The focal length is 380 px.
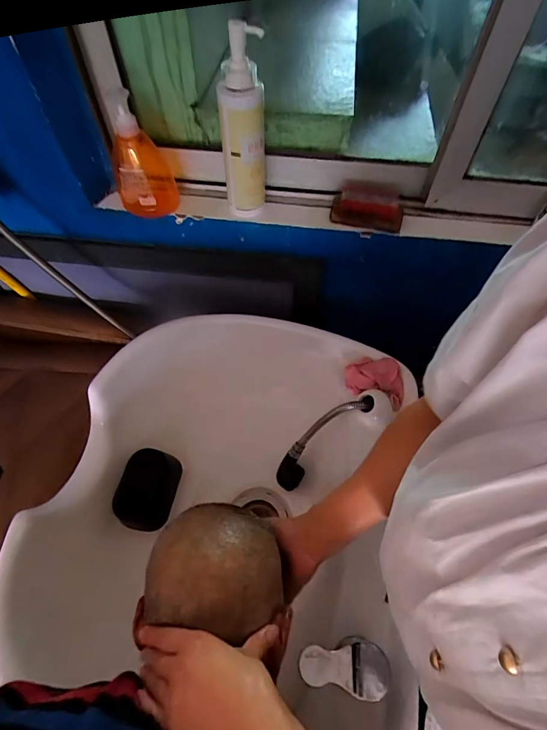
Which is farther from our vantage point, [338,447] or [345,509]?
[338,447]

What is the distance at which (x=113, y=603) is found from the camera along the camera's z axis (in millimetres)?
538

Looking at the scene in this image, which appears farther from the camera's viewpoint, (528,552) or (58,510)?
(58,510)

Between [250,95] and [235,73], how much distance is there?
3.0 centimetres

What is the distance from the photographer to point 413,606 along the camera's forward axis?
26.1 cm

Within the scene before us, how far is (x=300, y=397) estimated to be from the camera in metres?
0.703

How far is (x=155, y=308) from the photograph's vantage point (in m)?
0.825

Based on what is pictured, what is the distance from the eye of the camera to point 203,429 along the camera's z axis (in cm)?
70.2

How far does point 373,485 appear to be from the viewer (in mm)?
400

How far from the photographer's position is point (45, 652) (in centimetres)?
44.8

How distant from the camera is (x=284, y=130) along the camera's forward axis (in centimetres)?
62.8

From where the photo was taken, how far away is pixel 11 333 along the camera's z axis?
2.658 ft

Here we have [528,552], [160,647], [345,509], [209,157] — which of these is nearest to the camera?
[528,552]

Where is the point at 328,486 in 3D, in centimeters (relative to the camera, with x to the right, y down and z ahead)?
(10.3, 22.7, 71.4)

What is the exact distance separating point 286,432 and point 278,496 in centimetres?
12.2

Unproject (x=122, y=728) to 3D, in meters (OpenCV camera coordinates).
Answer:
(-0.117, 0.282, 0.297)

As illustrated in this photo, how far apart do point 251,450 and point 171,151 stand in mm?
546

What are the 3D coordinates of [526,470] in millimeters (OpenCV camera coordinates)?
(130, 54, 197)

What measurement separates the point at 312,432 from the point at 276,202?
0.400 meters

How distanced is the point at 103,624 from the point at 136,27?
81.3 centimetres

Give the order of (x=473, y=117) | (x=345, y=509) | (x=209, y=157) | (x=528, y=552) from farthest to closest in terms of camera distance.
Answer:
(x=209, y=157) > (x=473, y=117) > (x=345, y=509) > (x=528, y=552)

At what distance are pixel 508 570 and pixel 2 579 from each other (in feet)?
1.754

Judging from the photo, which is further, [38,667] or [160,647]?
[38,667]
